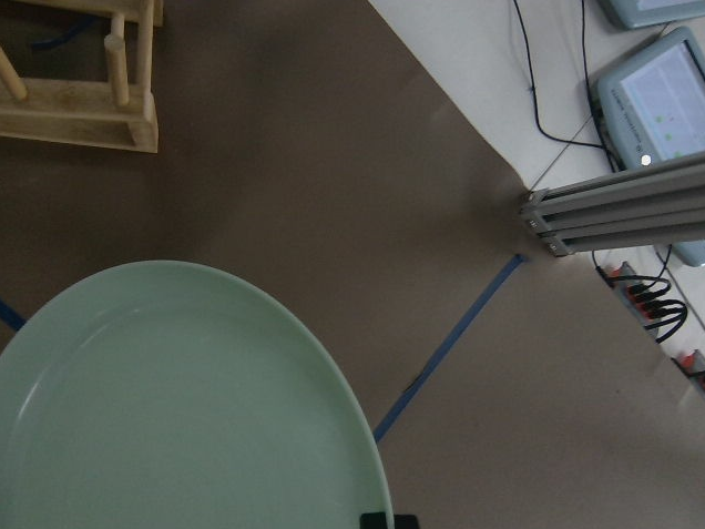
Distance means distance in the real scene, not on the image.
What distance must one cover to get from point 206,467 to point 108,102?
0.274m

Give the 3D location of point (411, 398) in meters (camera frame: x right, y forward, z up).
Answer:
(0.055, 0.477, -0.124)

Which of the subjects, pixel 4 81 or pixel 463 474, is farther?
pixel 463 474

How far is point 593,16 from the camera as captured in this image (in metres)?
0.715

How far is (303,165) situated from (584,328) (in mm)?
351

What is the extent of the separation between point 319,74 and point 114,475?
0.363 meters

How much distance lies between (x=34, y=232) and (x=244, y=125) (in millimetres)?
177

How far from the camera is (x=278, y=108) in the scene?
1.453ft

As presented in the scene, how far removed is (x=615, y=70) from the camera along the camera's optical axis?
2.315ft

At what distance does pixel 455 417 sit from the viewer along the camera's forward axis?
1.616 feet

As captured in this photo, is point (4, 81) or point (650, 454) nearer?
point (4, 81)

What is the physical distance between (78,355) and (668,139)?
800 millimetres

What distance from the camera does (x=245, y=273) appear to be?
1.396 ft

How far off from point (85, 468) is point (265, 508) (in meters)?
0.081

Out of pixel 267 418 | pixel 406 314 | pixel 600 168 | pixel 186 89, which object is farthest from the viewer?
pixel 600 168

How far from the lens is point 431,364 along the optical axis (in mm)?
486

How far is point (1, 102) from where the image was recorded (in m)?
0.341

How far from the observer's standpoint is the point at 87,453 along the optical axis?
21.1 cm

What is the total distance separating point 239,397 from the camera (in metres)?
0.202

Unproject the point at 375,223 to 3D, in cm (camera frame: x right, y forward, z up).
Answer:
(2.1, 47.1, 3.8)

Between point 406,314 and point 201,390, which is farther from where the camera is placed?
point 406,314

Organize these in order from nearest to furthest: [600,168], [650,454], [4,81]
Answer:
1. [4,81]
2. [650,454]
3. [600,168]

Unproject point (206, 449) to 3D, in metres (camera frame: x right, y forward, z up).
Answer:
(-0.057, 0.200, -0.072)
